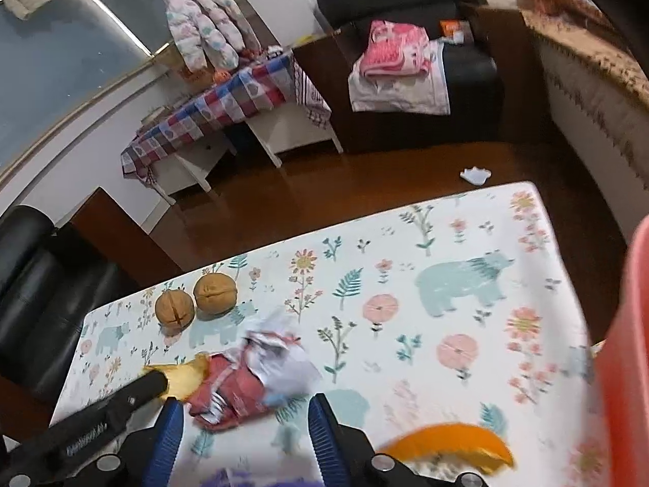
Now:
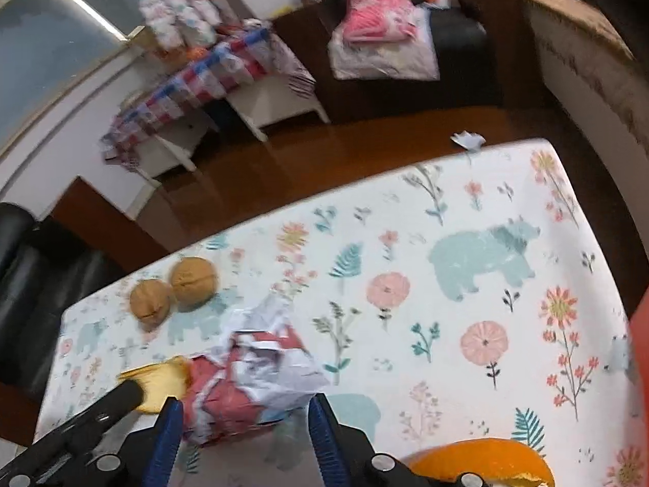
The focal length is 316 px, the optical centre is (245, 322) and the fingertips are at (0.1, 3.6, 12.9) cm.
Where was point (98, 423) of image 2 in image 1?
[127, 405]
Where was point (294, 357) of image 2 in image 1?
[297, 353]
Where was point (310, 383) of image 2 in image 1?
[310, 374]
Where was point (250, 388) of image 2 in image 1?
[259, 372]
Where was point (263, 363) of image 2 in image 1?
[271, 358]
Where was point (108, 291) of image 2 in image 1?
[132, 298]
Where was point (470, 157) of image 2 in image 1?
[459, 197]
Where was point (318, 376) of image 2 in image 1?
[316, 371]
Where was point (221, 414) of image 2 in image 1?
[233, 395]
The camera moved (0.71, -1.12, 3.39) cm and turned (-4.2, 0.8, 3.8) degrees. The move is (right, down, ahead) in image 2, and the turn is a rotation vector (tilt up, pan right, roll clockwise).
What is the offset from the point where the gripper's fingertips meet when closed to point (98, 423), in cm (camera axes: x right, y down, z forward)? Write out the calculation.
Same point in image 1: (127, 405)
Lens distortion: too large to triangulate
Estimated depth ≈ 16.0 cm
Right of the camera ≈ -8.4 cm
Down from the camera ≈ 5.8 cm
Offset = (right, down, depth) - fingertips = (-8.4, 5.8, 16.0) - (0.1, 3.6, 12.9) = (-8.5, 2.2, 3.1) cm
Between the fingers? no
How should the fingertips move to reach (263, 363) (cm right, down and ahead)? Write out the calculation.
Same point in image 1: (271, 358)
Lens distortion: small
Corrected for the turn = (271, 358) rotated by (4.2, -0.8, -3.8) degrees = (268, 333)
Parallax in y = 333 - 363 = -30 px
Pixels from centre = 333 - 322 = 11 px
Depth = (focal length · move down - pixels from centre · move ahead) / parallax = (316 · (-1.12) - 11 · 3.39) / (-30) = (-353.92 - 37.29) / (-30) = -391.21 / (-30) = 13.0 cm
Right of the camera = (x - centre x) · depth / focal length = (263 - 245) · 13.0 / 316 = 0.7 cm
Down from the camera = (y - centre y) · depth / focal length = (363 - 322) · 13.0 / 316 = 1.7 cm
Offset = (right, down, depth) - fingertips = (0.7, 1.7, 13.0) - (0.1, 3.6, 12.9) = (0.6, -1.9, 0.1) cm
Between the fingers? no
